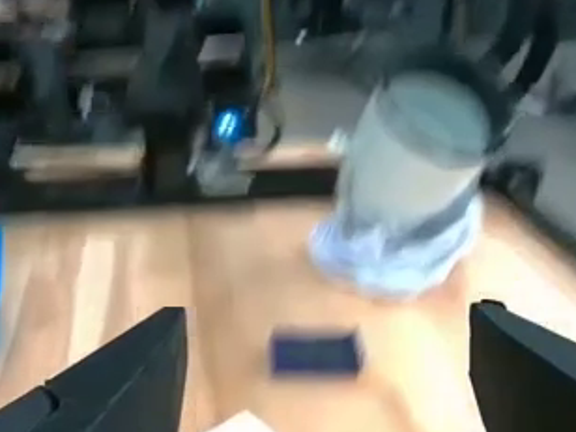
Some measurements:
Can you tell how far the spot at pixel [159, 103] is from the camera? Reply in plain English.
Roughly 14.6 inches from the viewpoint.
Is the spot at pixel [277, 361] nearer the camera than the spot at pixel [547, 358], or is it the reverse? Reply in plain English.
Closer: the spot at pixel [547, 358]
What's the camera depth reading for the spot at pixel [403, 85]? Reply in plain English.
Roughly 19.3 inches.
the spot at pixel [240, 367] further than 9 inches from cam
yes
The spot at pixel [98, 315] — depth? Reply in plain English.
Approximately 18.6 inches.
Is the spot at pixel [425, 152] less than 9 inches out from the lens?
no
